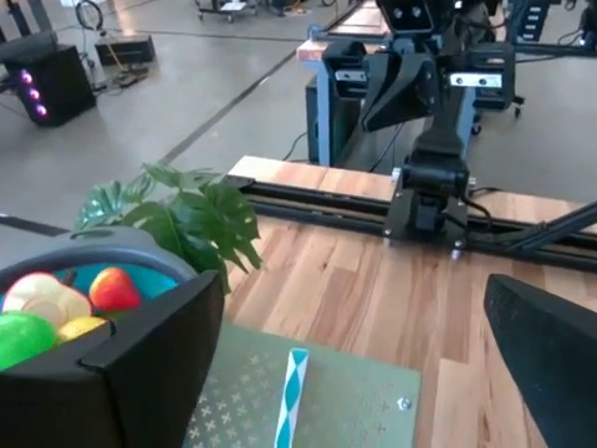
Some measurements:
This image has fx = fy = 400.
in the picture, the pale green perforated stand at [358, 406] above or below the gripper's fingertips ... below
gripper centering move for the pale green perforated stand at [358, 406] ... 18 millimeters to the right / 160 millimeters down
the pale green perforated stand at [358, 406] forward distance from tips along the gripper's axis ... 127 millimeters
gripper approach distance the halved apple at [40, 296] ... 149 millimeters
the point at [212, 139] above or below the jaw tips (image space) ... above
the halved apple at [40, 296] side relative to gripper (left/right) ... left
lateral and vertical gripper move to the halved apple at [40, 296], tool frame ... 205 millimeters to the left / 85 millimeters down
